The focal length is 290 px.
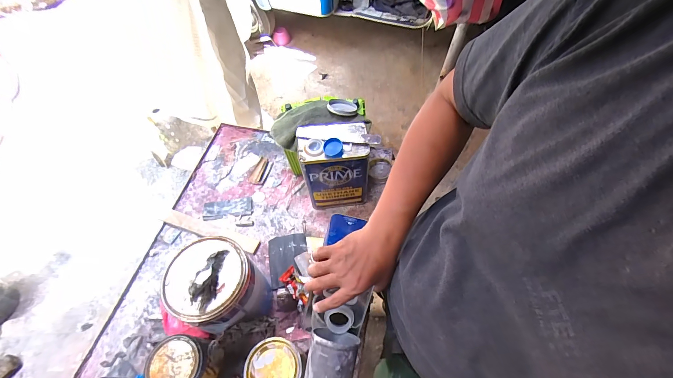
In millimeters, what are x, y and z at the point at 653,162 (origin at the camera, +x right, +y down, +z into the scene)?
(182, -15, 167)

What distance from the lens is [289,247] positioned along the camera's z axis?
2.595 ft

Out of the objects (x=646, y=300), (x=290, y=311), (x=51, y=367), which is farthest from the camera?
(x=51, y=367)

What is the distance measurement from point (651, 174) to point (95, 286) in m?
2.017

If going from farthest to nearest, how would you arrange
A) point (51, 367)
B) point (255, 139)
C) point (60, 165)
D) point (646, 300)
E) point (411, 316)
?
point (60, 165) → point (51, 367) → point (255, 139) → point (411, 316) → point (646, 300)

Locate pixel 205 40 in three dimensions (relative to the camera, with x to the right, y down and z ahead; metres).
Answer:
(-0.476, -0.538, 1.055)

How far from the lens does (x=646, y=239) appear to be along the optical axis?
172 mm

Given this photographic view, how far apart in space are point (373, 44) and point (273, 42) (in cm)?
85.7

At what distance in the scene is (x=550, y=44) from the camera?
0.765ft

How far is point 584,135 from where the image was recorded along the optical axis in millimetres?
201

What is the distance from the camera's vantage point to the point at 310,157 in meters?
0.666

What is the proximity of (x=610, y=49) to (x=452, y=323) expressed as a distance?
27.5cm

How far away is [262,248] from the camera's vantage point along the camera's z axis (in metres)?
0.811

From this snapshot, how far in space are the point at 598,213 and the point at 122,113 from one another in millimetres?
2106

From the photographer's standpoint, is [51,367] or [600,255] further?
[51,367]

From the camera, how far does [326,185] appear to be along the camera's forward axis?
0.763 m

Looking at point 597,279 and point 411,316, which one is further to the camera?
point 411,316

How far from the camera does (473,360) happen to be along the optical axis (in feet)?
0.993

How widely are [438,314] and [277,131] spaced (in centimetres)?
60.2

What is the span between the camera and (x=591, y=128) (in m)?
0.198

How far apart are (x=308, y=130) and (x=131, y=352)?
0.661 metres

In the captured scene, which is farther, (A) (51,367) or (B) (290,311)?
(A) (51,367)

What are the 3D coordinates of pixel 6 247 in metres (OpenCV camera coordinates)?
(-1.663, 0.297, 1.467)
